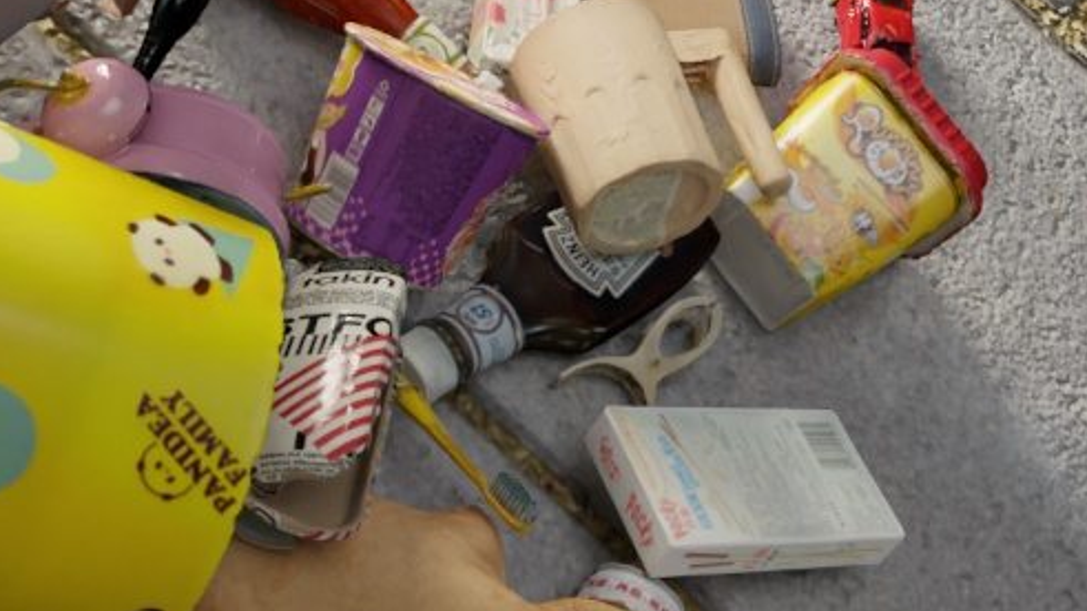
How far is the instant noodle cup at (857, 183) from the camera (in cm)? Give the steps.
Edges: (731, 284), (920, 127)
Physical size across the line of sight ≈ 13.2 cm
Size in the image = √((920 - 731)² + (284 - 127)²) = 246 px
Focal length ≈ 2030 px
Depth = focal length × physical size / size in the image = 2030 × 13.2 / 246 = 108.9 cm
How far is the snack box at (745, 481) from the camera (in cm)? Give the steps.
Edges: (607, 491), (882, 491)
Physical size across the line of sight ≈ 13.7 cm
Size in the image = 882 - 607 = 275 px
Depth = focal length × physical size / size in the image = 2030 × 13.7 / 275 = 101.1 cm
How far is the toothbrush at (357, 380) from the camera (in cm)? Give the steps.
Edges: (293, 274), (528, 530)
Physical size across the line of sight ≈ 16.5 cm
Size in the image = √((528 - 293)² + (530 - 274)²) = 348 px
Depth = focal length × physical size / size in the image = 2030 × 16.5 / 348 = 96.2 cm
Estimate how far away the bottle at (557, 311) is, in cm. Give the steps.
Edges: (438, 400), (708, 220)
Physical size across the line of sight ≈ 16.6 cm
Size in the image = √((708 - 438)² + (400 - 220)²) = 324 px
Depth = focal length × physical size / size in the image = 2030 × 16.6 / 324 = 104.0 cm
